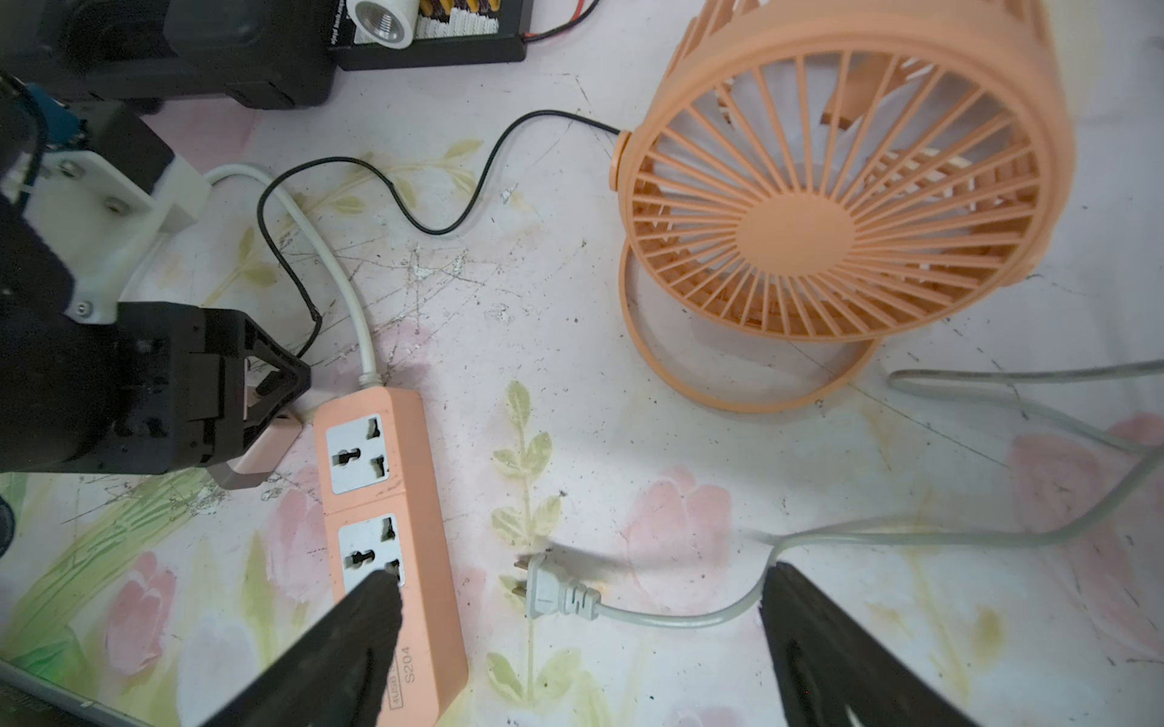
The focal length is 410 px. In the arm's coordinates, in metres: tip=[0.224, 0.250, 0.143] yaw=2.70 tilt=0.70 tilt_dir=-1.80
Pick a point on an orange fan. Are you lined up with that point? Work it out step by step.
Orange fan: at (842, 172)
Going straight down, the gripper lands at: (620, 511)
Gap right in the picture ≈ 0.075 m
Gap up in the picture ≈ 0.103 m
Picture right, in the arm's axes = (cos(yaw), sin(yaw)) = (cos(2.70), sin(2.70)) = (-0.904, 0.427)
Picture up, in the arm's axes = (-sin(yaw), cos(yaw)) = (-0.427, -0.904)
Move = gap right × picture right + gap up × picture up = 0.075 × (-0.904, 0.427) + 0.103 × (-0.427, -0.904) = (-0.112, -0.061) m
New position = tip + move = (0.224, 0.250) + (-0.112, -0.061) = (0.112, 0.189) m
Distance to move = √((-0.112)² + (-0.061)²) = 0.128 m
Lined up (within 0.02 m)? 0.128 ≥ 0.02, so no
